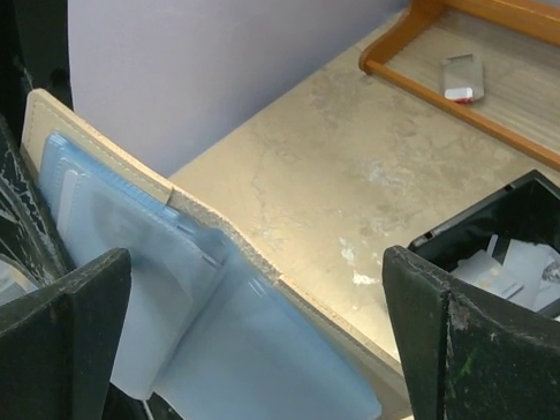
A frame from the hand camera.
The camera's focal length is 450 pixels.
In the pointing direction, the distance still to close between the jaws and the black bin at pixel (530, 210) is 20 centimeters.
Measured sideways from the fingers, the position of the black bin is 28 centimeters right.
